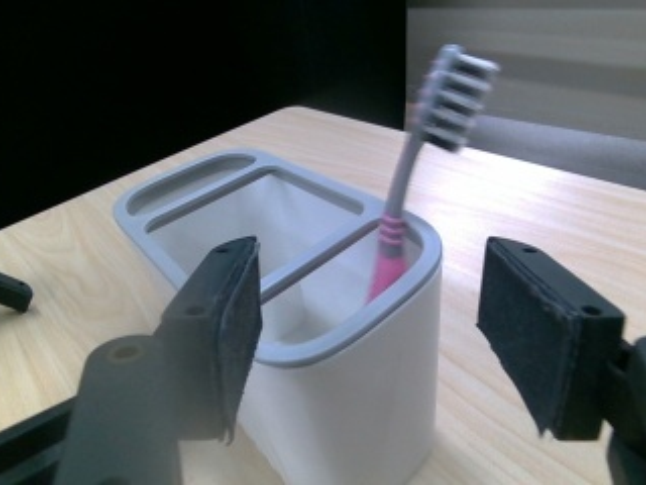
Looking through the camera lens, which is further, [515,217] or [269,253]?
[515,217]

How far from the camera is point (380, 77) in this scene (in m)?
1.38

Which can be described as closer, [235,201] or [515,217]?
[235,201]

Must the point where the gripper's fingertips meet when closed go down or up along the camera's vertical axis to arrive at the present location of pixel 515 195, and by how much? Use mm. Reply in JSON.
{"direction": "up", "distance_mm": 45}

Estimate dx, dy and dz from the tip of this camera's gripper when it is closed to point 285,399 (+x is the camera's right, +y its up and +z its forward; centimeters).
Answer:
(-2.2, -3.7, 1.0)

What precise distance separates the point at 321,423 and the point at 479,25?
1.52 m

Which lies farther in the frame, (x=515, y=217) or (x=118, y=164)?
(x=118, y=164)

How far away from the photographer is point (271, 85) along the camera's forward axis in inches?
49.60

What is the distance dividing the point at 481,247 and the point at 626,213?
0.11 meters

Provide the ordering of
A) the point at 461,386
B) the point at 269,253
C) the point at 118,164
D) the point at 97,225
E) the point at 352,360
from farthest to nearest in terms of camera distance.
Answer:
the point at 118,164 > the point at 97,225 > the point at 269,253 > the point at 461,386 > the point at 352,360

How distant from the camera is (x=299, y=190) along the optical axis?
0.689 ft

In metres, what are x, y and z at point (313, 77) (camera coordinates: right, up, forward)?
(-0.025, 0.459, 1.221)

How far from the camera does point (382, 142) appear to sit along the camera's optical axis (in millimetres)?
483

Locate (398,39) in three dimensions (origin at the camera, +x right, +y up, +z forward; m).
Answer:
(0.238, 0.640, 1.372)

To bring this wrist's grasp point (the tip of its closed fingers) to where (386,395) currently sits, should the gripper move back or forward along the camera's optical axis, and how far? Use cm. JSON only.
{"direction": "forward", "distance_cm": 2.8}

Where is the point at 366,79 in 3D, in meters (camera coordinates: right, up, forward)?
(0.133, 0.500, 1.344)

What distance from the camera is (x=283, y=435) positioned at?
5.50 inches

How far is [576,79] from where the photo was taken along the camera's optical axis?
124.2 centimetres

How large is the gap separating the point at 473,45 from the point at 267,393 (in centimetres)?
154.4

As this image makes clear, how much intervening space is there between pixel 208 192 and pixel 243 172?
0.067 feet

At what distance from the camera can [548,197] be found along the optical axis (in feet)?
1.14

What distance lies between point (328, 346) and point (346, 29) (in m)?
1.27

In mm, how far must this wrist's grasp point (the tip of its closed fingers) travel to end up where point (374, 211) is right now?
53

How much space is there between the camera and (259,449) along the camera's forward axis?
0.21 meters

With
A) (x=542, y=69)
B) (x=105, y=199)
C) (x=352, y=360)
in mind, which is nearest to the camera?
(x=352, y=360)

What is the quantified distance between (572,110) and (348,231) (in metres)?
1.41

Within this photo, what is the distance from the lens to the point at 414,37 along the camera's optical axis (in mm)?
1560
